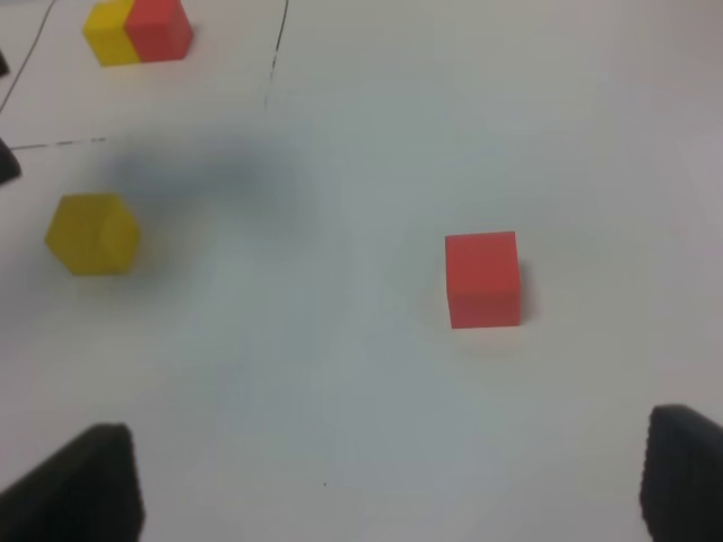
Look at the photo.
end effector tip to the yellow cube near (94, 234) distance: 0.323 m
